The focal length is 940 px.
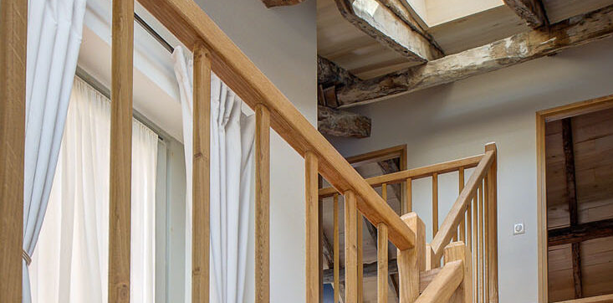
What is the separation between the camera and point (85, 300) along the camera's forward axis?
3.57m

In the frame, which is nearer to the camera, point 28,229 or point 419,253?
point 419,253

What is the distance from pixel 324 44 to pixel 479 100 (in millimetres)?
1158

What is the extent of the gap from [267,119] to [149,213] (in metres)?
2.86

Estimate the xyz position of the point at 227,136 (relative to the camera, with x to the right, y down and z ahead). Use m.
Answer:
(-0.35, -0.07, 4.10)

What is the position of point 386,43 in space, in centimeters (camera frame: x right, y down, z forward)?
(51, -69, 606)

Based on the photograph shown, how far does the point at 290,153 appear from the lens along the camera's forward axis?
4984 millimetres

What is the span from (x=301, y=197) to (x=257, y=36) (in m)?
0.90

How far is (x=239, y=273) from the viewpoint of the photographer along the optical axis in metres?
3.84

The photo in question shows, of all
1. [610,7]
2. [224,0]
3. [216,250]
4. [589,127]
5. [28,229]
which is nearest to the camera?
[28,229]

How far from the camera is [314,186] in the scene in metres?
1.70

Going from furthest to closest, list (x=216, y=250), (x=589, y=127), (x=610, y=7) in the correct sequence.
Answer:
(x=589, y=127)
(x=610, y=7)
(x=216, y=250)

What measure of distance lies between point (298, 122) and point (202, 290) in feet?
1.44

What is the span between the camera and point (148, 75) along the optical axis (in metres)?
3.98

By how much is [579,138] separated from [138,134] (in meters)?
3.89

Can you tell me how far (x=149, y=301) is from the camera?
413 cm

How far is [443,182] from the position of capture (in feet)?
21.4

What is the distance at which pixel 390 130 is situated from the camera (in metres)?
6.97

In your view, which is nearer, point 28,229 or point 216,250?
point 28,229

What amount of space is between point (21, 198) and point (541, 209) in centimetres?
548

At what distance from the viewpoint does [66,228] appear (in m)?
3.57

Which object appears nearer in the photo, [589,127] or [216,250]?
[216,250]

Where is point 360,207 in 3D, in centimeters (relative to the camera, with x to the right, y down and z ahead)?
(11, 11, 186)
